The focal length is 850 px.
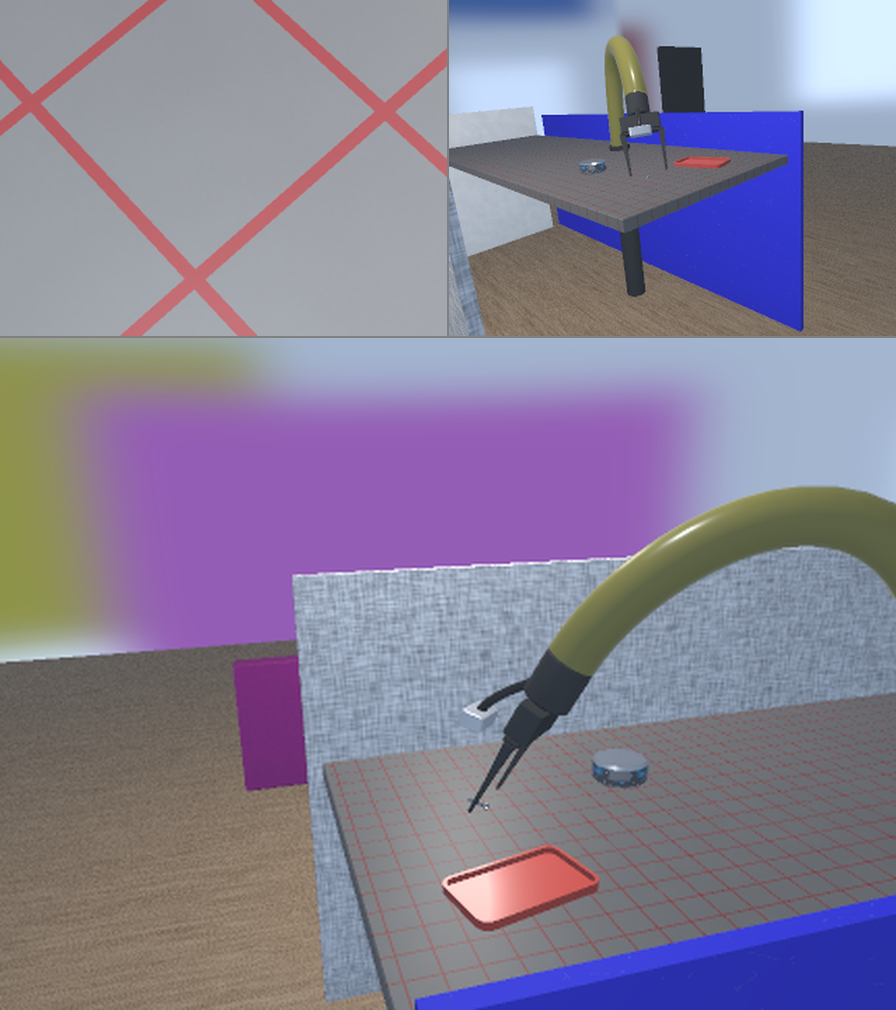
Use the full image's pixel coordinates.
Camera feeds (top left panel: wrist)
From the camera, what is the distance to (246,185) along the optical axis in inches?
5.12

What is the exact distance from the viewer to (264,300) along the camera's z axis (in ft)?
0.406

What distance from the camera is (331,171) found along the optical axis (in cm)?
13.1

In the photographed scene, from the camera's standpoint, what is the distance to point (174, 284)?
12.5 cm
